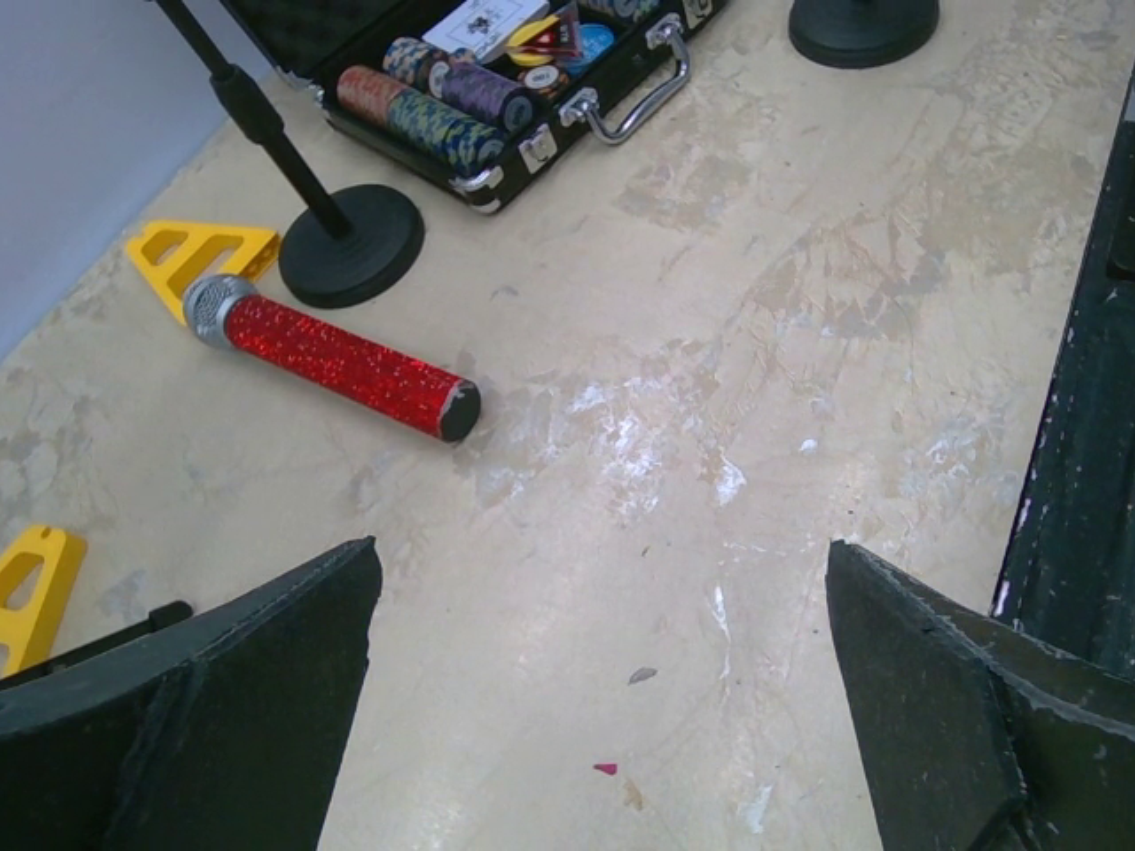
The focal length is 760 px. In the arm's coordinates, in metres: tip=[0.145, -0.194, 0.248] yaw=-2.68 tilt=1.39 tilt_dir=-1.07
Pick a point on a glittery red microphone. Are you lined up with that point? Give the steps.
Glittery red microphone: pixel (398, 385)
Spot straight below the gripper: (731, 750)
Offset right in the picture ≈ -0.179 m
Offset up in the picture ≈ 0.199 m
Picture right, in the arm's axes = (cos(yaw), sin(yaw)) = (cos(-2.68), sin(-2.68)) = (-0.895, -0.445)
Picture up, in the arm's axes = (-sin(yaw), cos(yaw)) = (0.445, -0.895)
Move = offset right × picture right + offset up × picture up = -0.179 × (-0.895, -0.445) + 0.199 × (0.445, -0.895) = (0.249, -0.098) m
New position = tip + move = (0.145, -0.194) + (0.249, -0.098) = (0.394, -0.292) m
Distance to move = √(0.249² + (-0.098)²) = 0.268 m
Lined up (within 0.02 m)? 0.268 ≥ 0.02, so no
